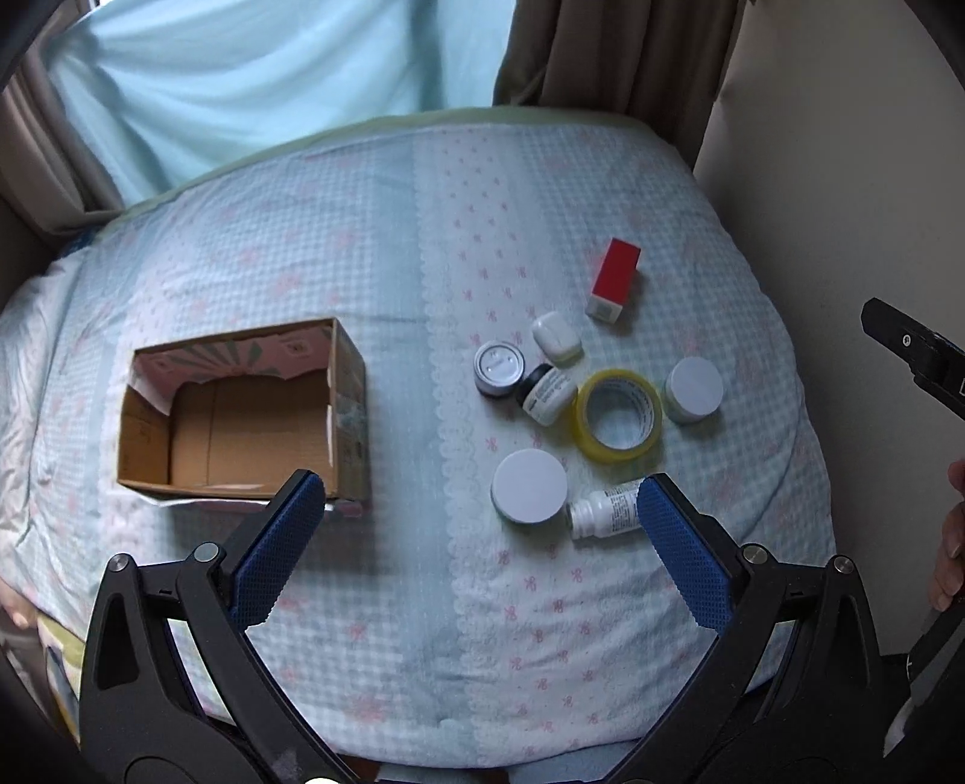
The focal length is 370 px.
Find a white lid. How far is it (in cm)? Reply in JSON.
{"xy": [528, 491], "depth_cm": 31.9}
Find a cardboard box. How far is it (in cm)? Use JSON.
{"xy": [219, 415], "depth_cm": 39.2}
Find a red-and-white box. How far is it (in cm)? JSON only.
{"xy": [611, 289], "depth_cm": 41.7}
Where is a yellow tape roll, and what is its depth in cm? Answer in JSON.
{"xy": [618, 412], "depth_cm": 40.0}
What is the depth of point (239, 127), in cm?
70.2
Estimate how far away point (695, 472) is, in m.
0.361
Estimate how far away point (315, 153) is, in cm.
58.3
